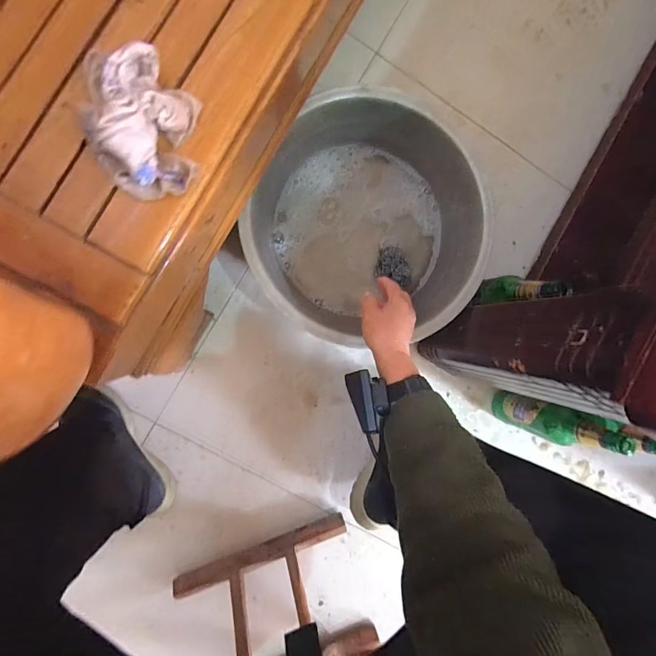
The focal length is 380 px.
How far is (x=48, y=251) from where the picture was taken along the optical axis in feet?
1.077

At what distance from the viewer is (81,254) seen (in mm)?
334

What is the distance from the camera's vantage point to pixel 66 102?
1.077 ft

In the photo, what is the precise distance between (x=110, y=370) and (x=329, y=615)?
2.170ft

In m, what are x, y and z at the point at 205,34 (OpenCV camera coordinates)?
(-0.113, -0.272, 0.349)

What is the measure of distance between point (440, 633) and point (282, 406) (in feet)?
1.567

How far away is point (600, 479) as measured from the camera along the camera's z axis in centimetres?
82.3

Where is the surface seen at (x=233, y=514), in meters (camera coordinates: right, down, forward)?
(-0.179, 0.352, 0.712)

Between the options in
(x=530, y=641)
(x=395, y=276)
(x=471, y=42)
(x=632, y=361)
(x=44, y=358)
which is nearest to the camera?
(x=44, y=358)

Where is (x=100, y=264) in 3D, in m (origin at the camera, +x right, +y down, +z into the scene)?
(-0.203, -0.057, 0.337)

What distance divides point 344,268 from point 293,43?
37.5 cm

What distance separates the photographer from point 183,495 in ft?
2.262

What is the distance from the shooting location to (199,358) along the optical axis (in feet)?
2.292

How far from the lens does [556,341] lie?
1.290 ft

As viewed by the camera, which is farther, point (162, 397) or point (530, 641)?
point (162, 397)

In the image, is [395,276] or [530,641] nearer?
[530,641]

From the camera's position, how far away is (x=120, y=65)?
299 millimetres

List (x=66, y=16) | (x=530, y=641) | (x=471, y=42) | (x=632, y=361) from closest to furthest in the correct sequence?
1. (x=530, y=641)
2. (x=632, y=361)
3. (x=66, y=16)
4. (x=471, y=42)

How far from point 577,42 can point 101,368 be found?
3.536 ft

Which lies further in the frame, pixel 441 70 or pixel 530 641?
pixel 441 70

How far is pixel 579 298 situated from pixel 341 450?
0.494m

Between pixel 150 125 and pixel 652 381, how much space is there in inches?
16.80

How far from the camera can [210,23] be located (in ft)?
1.148
